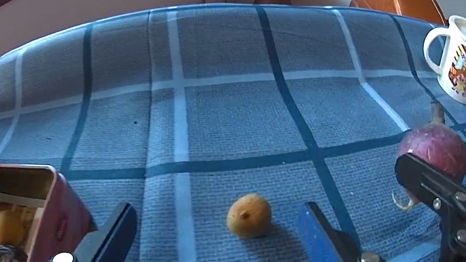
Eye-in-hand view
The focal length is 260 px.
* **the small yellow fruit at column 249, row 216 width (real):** 2.5 centimetres
